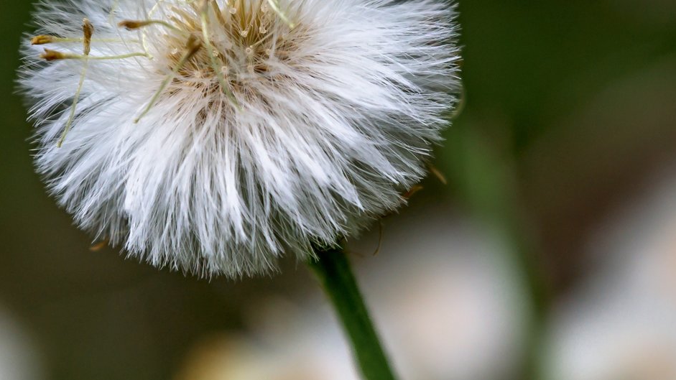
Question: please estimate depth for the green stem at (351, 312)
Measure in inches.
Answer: 3.3 inches.

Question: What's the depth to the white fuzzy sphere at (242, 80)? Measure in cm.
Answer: 8.6 centimeters.

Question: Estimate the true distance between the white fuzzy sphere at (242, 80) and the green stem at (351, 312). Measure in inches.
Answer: 0.7 inches.

